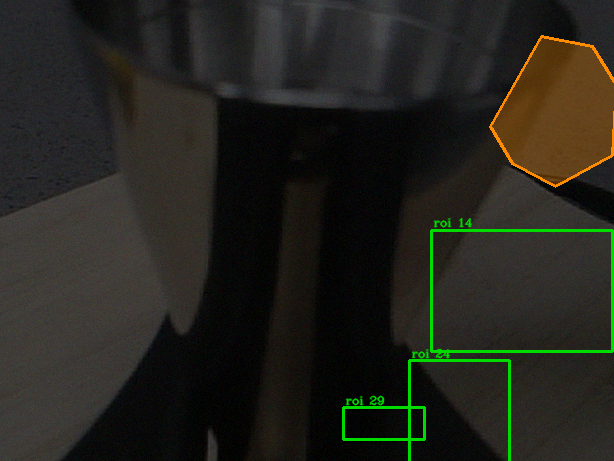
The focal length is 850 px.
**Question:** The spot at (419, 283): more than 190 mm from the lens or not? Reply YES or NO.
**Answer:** NO

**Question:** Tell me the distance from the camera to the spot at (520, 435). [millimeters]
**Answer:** 231 mm

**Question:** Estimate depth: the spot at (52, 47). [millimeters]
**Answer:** 469 mm

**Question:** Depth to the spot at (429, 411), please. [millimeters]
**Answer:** 86 mm

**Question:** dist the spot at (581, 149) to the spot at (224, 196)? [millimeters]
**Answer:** 358 mm

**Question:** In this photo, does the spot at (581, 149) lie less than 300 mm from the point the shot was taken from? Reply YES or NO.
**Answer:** NO

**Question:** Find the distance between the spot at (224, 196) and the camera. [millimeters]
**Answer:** 69 mm

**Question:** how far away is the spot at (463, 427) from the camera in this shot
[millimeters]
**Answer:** 84 mm

